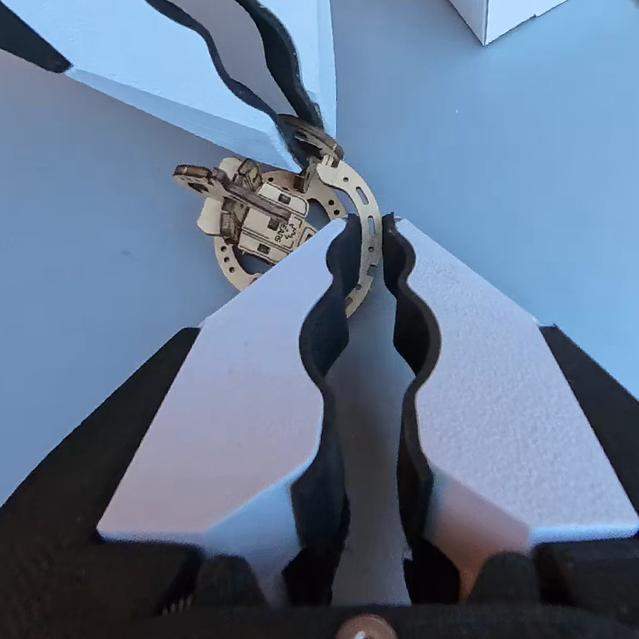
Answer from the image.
Estimate how far from the lens the point at (x=575, y=63) is. Report lengths in mm. Answer in JSON.
Answer:
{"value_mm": 154}
Is it the point at (x=254, y=217) or the point at (x=280, y=326) that's closer to the camera? Answer in JSON.
Answer:
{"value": "point at (x=280, y=326)"}
Can you tell how far the point at (x=508, y=364) is from the camera? Report lengths in mm. Answer in JSON.
Answer:
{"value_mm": 86}
What depth does the camera see the point at (x=66, y=160) at? Report lengths in mm. Answer in JSON.
Answer:
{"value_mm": 196}
